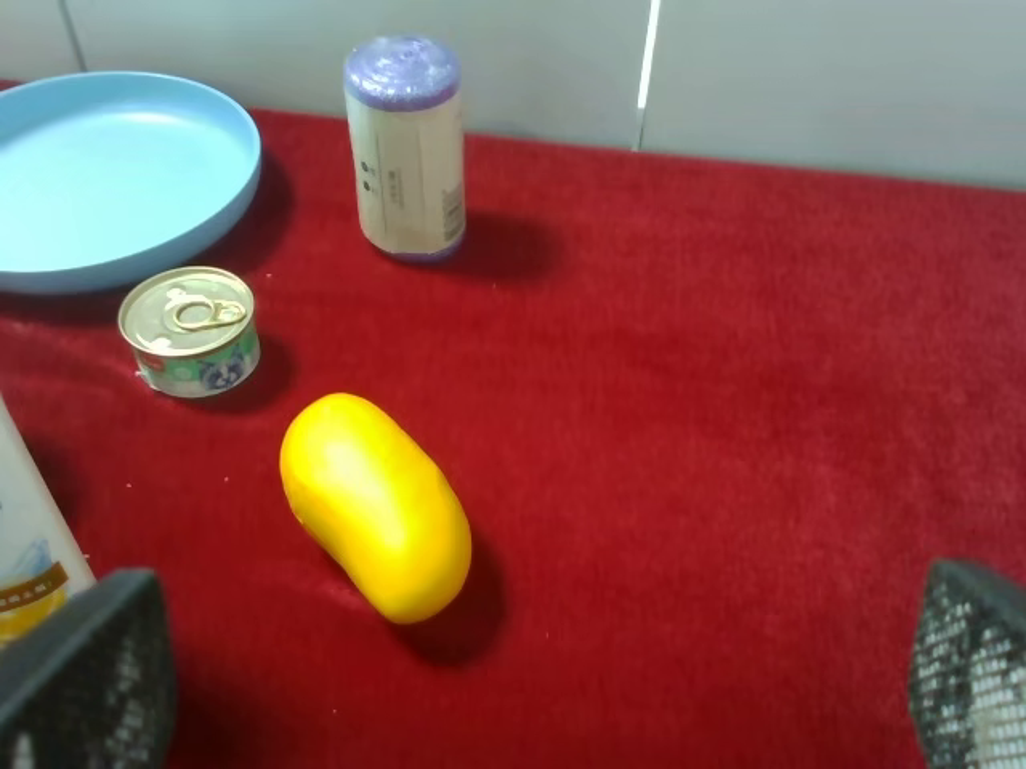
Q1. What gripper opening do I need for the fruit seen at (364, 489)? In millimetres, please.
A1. 59 mm

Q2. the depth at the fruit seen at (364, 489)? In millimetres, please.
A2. 400 mm

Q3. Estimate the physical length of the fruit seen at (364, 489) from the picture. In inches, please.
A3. 4.3 in

